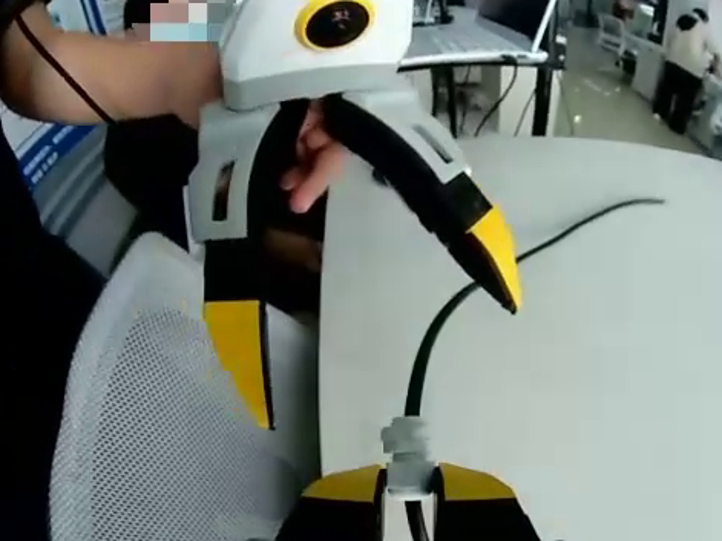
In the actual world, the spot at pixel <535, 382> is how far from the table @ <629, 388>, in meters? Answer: 0.094 meters
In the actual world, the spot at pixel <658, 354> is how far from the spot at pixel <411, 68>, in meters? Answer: 0.468 meters
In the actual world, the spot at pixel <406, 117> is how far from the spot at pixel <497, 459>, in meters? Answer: 0.231 meters
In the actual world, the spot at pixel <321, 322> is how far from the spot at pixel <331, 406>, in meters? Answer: 0.085 meters
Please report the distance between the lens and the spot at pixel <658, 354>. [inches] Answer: 8.0 inches
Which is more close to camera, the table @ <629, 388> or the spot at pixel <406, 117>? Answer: the spot at pixel <406, 117>
